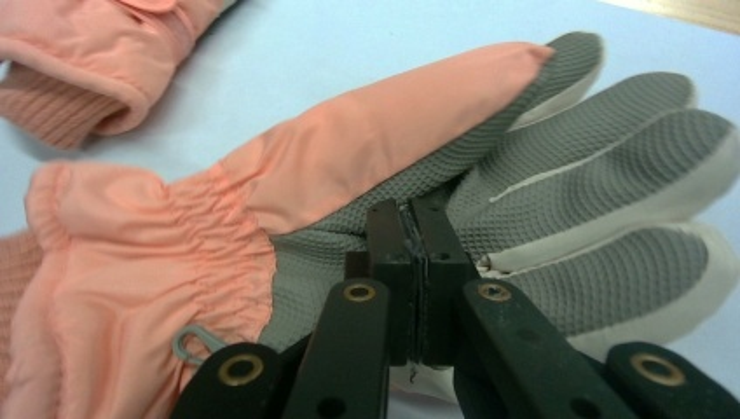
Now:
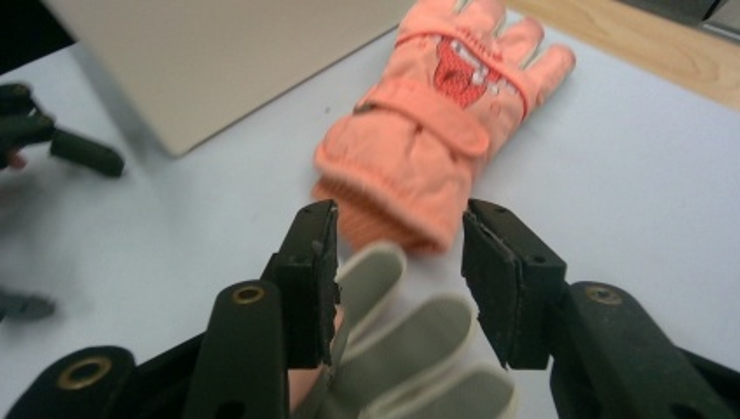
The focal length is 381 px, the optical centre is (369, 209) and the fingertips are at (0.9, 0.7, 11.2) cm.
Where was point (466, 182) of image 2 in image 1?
[158, 41]
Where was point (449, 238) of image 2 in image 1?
[133, 92]
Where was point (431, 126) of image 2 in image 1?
out of view
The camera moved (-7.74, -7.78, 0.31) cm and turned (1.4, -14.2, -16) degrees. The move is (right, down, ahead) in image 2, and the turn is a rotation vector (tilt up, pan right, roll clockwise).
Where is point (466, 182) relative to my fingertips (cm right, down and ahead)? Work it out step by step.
Same point in image 1: (158, 41)
Lens distortion: small
With the camera's turn undone = (158, 41) rotated by (-1.4, 14.2, 16) degrees = (315, 31)
Shift in x = 315 - 466 = -151 px
Pixels from centre = 315 - 369 = -54 px
Depth = (focal length * move right - pixels from centre * move ahead) / shift = (381 * (-7.74) - (-54) * 0.31) / (-151) = (-2948.94 - (-16.74)) / (-151) = -2932.2 / (-151) = 19.4 cm
Right of the camera = (x - centre x) * depth / focal length = (466 - 369) * 19.4 / 381 = 4.9 cm
Down from the camera = (y - centre y) * depth / focal length = (182 - 209) * 19.4 / 381 = -1.4 cm
From the fingertips = (right, down, depth) - fingertips = (4.9, -1.4, 19.4) - (0.9, 0.7, 11.2) = (4.0, -2.1, 8.2) cm
Between the fingers? no
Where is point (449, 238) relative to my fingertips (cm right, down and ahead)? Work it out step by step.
Same point in image 1: (133, 92)
Lens distortion: small
With the camera's turn undone = (133, 92) rotated by (-1.4, 14.2, 16) degrees = (283, 71)
Shift in y = 71 - 238 = -167 px
Pixels from centre = 71 - 209 = -138 px
Depth = (focal length * move down - pixels from centre * move ahead) / shift = (381 * (-7.78) - (-138) * 0.31) / (-167) = (-2964.18 - (-42.78)) / (-167) = -2921.4 / (-167) = 17.5 cm
Right of the camera = (x - centre x) * depth / focal length = (449 - 369) * 17.5 / 381 = 3.7 cm
Down from the camera = (y - centre y) * depth / focal length = (238 - 209) * 17.5 / 381 = 1.3 cm
From the fingertips = (right, down, depth) - fingertips = (3.7, 1.3, 17.5) - (0.9, 0.7, 11.2) = (2.8, 0.6, 6.3) cm
Between the fingers? no
